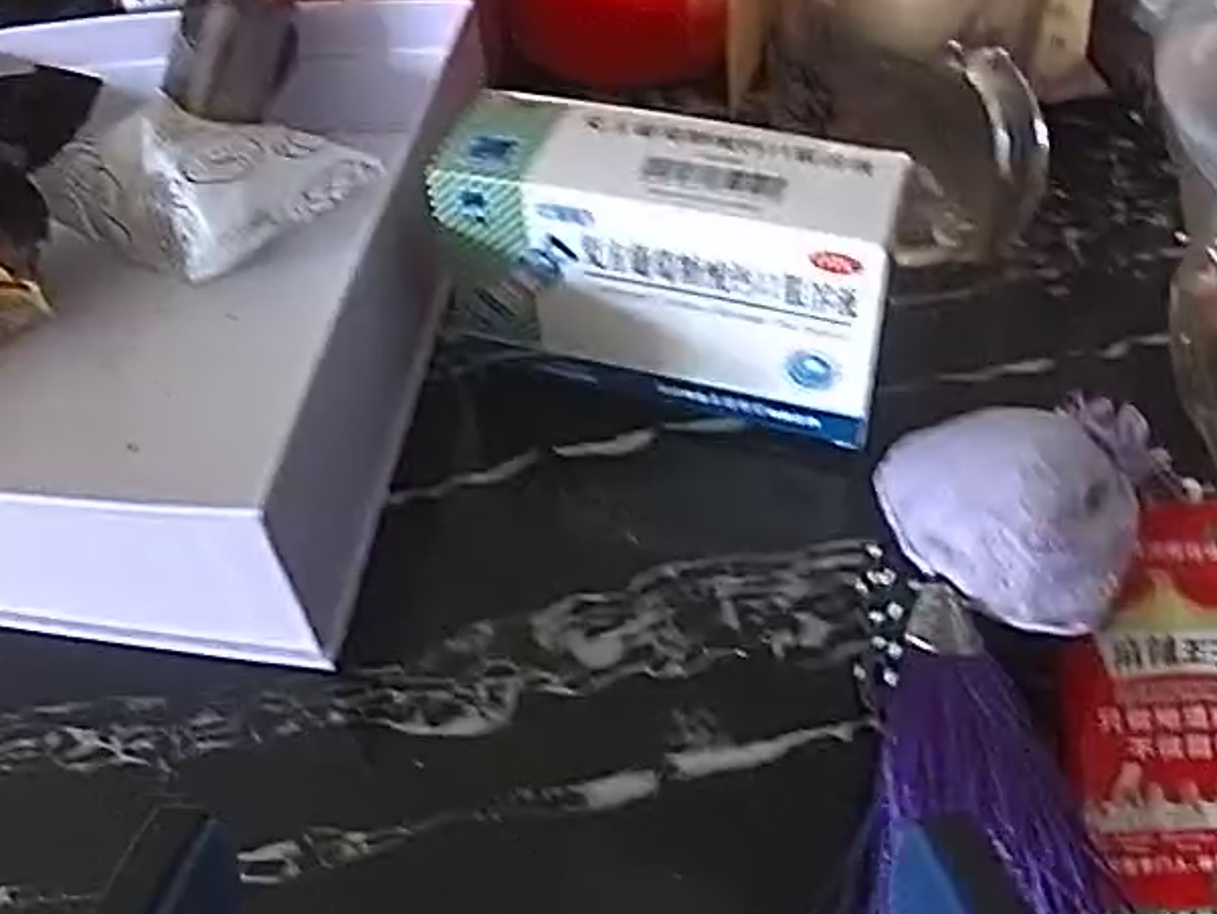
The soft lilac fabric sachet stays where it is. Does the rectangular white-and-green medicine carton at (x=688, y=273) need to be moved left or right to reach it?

right

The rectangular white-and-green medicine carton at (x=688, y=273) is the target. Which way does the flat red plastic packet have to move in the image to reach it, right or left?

left

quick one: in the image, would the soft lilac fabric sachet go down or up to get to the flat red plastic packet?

down

